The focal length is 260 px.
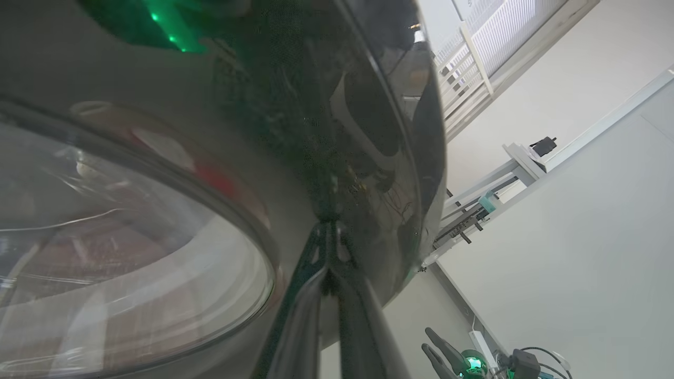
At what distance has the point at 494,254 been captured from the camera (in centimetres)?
129.3

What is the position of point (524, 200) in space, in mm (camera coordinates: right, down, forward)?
(915, -6, 1237)

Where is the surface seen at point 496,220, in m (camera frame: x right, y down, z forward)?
(0.812, 0.100, 1.305)

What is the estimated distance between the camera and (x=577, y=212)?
43.70 inches

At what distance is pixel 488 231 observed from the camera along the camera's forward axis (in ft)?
4.332

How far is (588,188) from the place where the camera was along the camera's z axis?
1093 millimetres

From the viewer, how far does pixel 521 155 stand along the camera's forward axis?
4.338 feet

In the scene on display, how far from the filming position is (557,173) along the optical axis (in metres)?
1.169

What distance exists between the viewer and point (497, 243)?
4.232 ft

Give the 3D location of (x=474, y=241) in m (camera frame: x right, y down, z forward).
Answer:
(0.725, 0.217, 1.358)

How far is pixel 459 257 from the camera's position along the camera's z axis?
139.4 centimetres

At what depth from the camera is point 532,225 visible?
3.964ft
